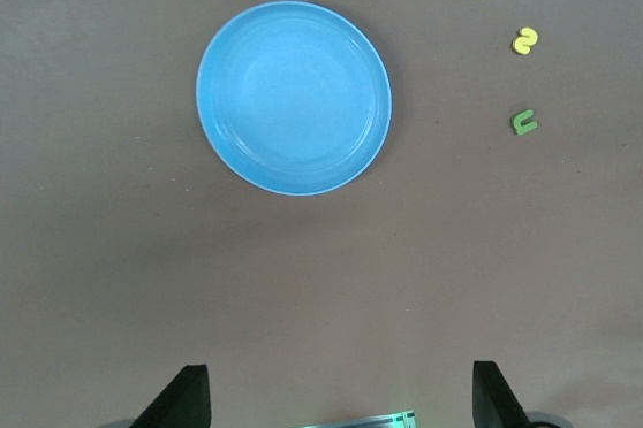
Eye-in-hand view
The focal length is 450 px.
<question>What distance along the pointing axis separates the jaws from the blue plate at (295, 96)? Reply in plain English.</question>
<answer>Measured along the approach axis, the fingertips are short of the blue plate by 32.1 centimeters.</answer>
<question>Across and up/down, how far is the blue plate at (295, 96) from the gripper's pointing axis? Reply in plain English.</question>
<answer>To center the blue plate at (295, 96) on the tool axis, the gripper moves 7.1 centimeters left and 15.0 centimeters up.</answer>
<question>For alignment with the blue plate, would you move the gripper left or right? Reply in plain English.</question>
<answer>Relative to the gripper, the blue plate is on the left.</answer>
